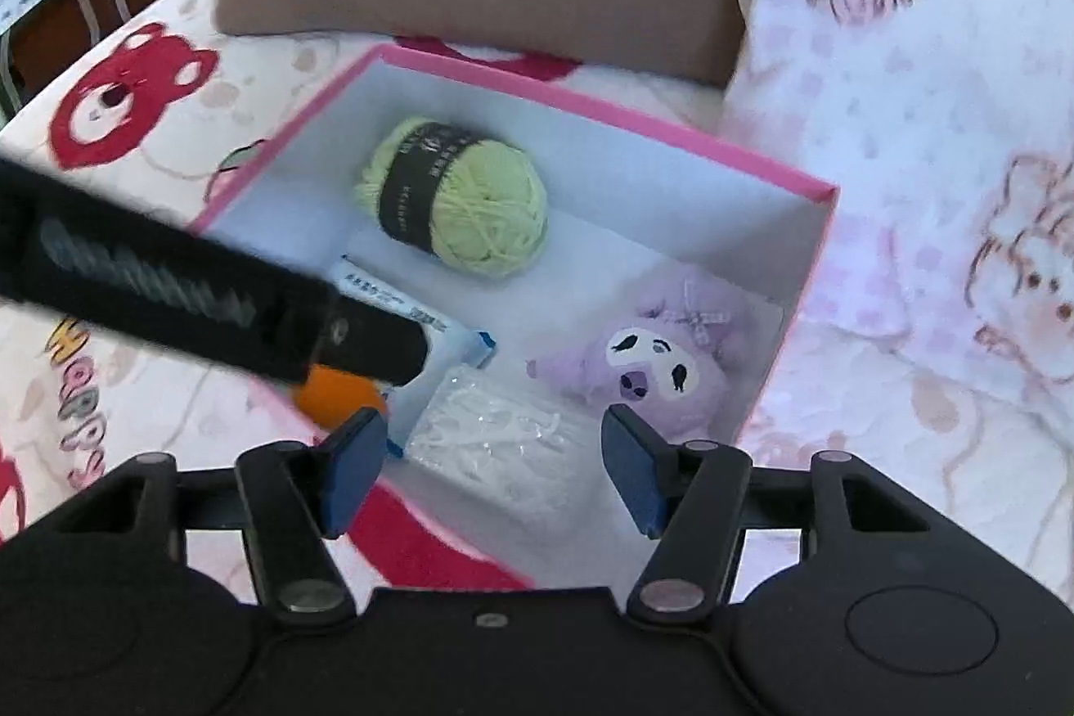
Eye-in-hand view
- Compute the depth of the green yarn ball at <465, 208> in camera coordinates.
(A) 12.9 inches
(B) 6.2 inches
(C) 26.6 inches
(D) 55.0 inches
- A
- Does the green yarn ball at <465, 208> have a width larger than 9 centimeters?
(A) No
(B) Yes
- A
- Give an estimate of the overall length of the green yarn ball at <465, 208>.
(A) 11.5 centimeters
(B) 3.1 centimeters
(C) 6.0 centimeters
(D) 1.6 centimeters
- A
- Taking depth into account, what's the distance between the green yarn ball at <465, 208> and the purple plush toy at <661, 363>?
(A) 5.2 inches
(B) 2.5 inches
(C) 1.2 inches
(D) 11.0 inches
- A
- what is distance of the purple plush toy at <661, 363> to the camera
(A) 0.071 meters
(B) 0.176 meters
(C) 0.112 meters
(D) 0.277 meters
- D
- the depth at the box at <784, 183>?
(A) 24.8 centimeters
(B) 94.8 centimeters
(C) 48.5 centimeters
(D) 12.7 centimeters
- A
